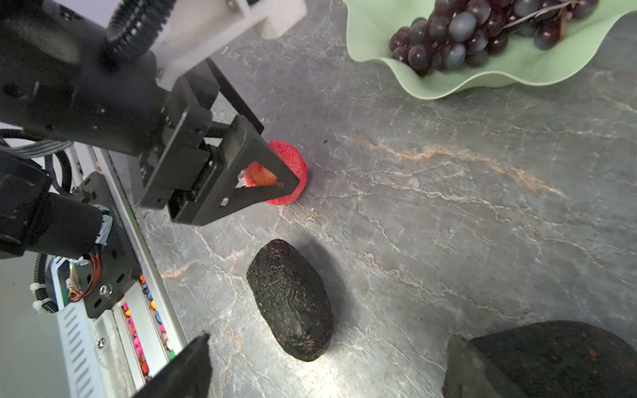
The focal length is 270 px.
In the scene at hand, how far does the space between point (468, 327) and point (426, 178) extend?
10.9 centimetres

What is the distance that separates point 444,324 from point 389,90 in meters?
0.204

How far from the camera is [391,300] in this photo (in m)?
0.209

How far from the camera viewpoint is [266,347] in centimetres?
23.4

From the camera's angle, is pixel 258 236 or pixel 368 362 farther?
pixel 258 236

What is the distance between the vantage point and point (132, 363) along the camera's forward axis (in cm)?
28.0

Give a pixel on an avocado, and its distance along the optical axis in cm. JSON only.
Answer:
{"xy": [567, 383], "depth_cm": 12.4}

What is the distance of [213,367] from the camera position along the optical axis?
0.808 feet

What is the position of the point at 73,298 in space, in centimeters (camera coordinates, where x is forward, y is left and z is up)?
(33.0, 28.4, -10.8)

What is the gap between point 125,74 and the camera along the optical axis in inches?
5.44

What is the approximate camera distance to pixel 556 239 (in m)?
0.183

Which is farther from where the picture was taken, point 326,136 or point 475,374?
point 326,136

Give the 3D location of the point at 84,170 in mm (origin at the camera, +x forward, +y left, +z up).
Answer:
(441, 366, 42)

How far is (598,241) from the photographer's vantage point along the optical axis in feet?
0.569

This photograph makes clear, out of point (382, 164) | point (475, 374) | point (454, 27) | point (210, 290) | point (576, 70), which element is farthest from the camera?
point (210, 290)

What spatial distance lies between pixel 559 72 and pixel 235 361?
0.311 metres

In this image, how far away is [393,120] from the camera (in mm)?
263

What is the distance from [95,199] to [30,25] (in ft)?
1.126
